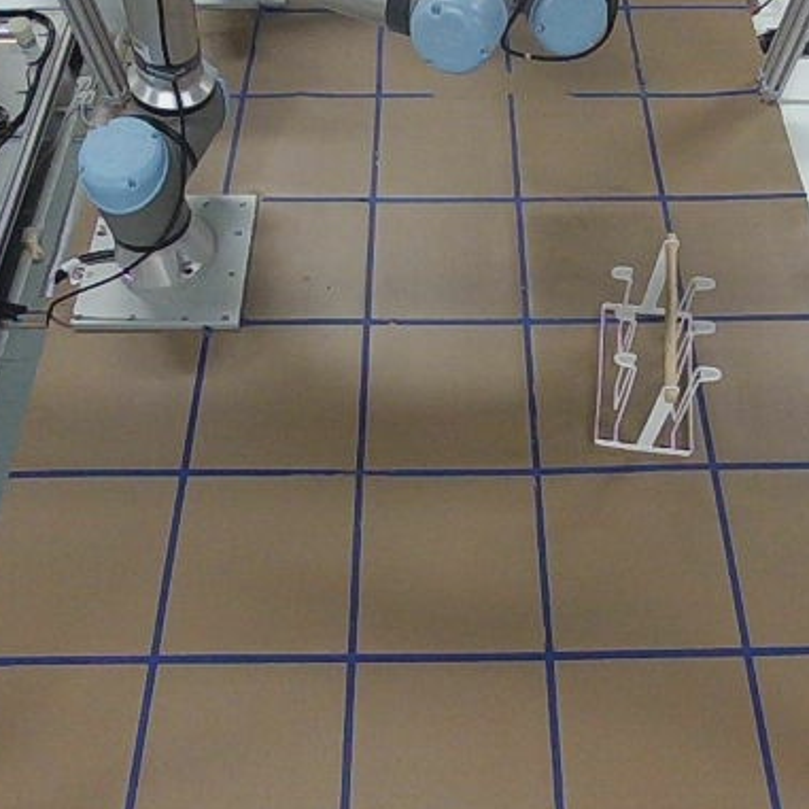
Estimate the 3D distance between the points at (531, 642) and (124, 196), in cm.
76.8
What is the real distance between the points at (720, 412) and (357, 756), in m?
0.653
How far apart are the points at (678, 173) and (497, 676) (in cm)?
86.2
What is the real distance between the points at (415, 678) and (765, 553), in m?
0.471
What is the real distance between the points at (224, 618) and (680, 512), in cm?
60.0
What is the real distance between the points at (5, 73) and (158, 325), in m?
1.767
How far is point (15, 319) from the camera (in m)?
2.155
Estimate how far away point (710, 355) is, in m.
1.151
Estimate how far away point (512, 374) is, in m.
1.136
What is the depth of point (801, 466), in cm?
106.1
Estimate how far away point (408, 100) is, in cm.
141.4
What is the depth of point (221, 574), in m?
1.000
